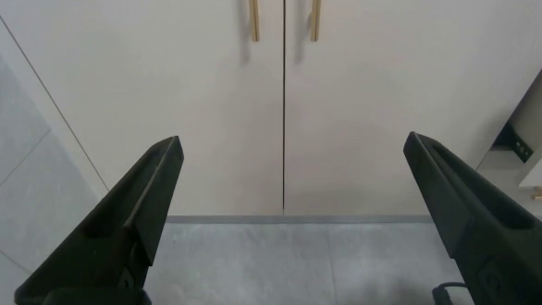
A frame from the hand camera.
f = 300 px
What's nearer the camera in this picture, the point at (344, 135) or the point at (298, 5)?
(A) the point at (298, 5) (B) the point at (344, 135)
-> A
The point at (237, 206) — depth?
(A) 26 inches (B) 51 inches
-> A
Camera-to-point at (217, 62) range?
(A) 8 inches (B) 17 inches
-> B
how far away is the point at (440, 126) from the camera in this shot
(A) 21 inches (B) 37 inches
-> A
How far from the point at (237, 206) is the point at (129, 118)?
(A) 6 inches (B) 1 inch (C) 3 inches (D) 11 inches
-> D
What is the distance between the camera and the point at (93, 119)?
(A) 9 inches (B) 20 inches
-> B
I want to know how far the point at (129, 118) is from the camera.
(A) 20 inches (B) 9 inches
-> A
